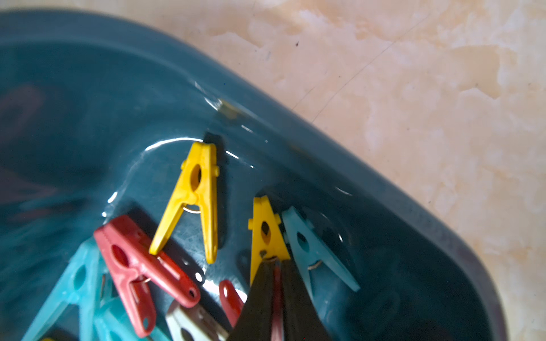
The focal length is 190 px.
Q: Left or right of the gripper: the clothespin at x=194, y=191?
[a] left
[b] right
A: [a] left
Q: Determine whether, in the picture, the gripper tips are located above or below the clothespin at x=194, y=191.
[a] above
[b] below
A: [b] below
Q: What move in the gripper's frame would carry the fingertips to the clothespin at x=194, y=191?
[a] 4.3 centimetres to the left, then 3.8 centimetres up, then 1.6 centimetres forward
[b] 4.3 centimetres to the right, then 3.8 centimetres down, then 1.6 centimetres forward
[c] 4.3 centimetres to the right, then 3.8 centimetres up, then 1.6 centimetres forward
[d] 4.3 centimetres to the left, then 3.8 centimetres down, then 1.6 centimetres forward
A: [a] 4.3 centimetres to the left, then 3.8 centimetres up, then 1.6 centimetres forward
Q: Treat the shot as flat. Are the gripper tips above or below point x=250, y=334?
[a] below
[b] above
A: [b] above
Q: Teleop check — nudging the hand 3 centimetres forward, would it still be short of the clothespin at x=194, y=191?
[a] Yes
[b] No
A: [b] No
